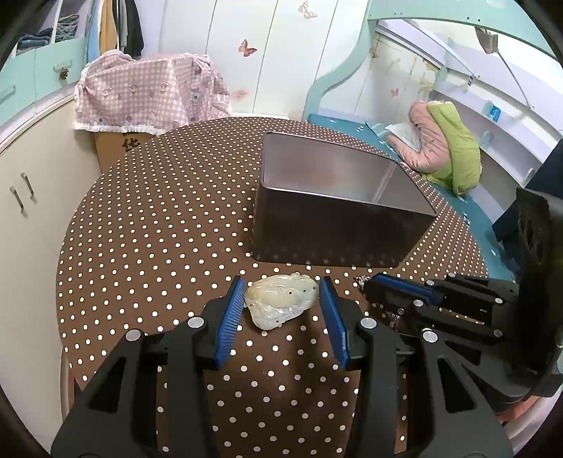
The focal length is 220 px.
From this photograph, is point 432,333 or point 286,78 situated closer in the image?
point 432,333

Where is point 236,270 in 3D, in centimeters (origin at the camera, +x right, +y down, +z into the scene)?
(-3.4, 3.2, 15.8)

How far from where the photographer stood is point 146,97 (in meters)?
0.623

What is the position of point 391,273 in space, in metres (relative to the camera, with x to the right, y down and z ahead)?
(0.103, 0.044, 0.182)

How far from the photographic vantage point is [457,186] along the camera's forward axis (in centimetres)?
102.4

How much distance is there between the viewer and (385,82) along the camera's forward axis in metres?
1.324

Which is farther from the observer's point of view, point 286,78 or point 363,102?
point 363,102

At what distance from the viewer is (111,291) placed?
0.388ft

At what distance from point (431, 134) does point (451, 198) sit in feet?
1.384

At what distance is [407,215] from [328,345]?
10.7 centimetres

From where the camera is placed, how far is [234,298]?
0.324ft

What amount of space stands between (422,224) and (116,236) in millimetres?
259

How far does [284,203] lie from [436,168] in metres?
1.374

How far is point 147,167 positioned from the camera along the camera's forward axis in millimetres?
232

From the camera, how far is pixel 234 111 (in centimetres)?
140.5

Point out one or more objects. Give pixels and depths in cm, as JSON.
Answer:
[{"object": "pale carved jade pendant", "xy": [282, 305], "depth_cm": 11.5}, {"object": "brown dotted tablecloth", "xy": [158, 247], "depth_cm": 15.6}, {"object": "pink-cloth-covered box", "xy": [151, 95], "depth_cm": 62.2}, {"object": "tin", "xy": [327, 229], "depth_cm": 14.6}]

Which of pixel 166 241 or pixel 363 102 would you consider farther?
pixel 363 102
